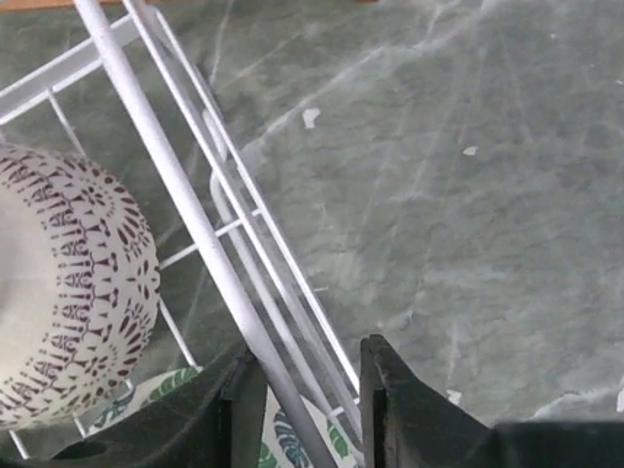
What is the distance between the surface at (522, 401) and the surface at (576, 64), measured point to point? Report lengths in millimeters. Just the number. 158
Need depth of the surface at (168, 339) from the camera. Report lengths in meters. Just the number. 0.272
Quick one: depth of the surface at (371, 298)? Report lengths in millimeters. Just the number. 264
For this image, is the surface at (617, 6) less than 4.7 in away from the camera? no
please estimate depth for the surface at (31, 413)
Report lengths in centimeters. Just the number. 18.0
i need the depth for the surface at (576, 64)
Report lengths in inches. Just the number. 10.4
